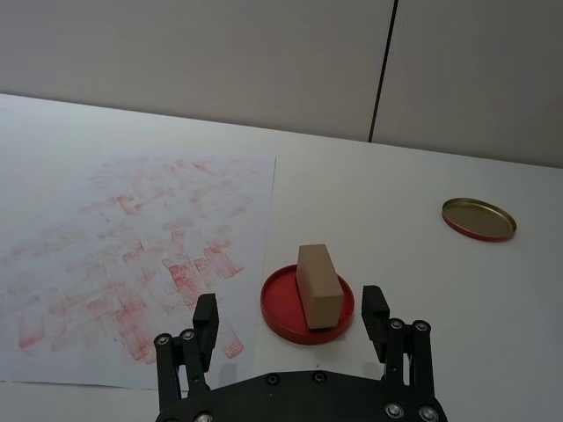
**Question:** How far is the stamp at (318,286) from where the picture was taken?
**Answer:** 0.20 m.

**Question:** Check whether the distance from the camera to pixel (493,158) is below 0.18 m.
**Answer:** No.

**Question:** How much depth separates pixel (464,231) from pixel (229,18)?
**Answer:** 0.12 m.

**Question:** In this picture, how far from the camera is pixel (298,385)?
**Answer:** 0.11 m.

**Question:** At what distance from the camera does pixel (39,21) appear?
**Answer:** 0.49 m.

